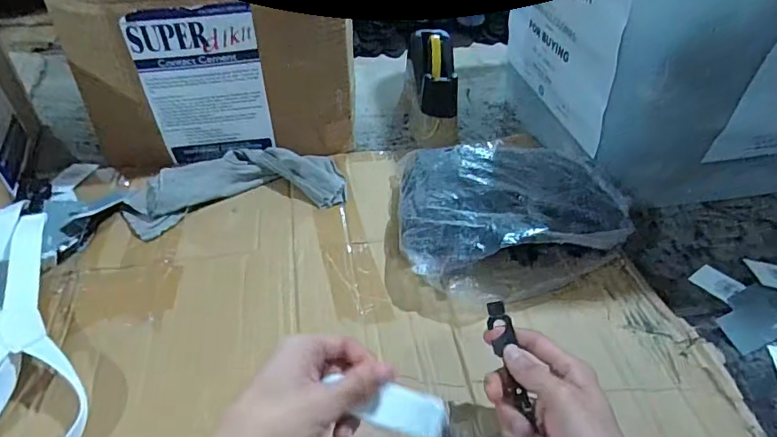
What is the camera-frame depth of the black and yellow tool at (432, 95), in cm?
77.4
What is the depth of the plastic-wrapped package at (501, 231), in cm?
54.7
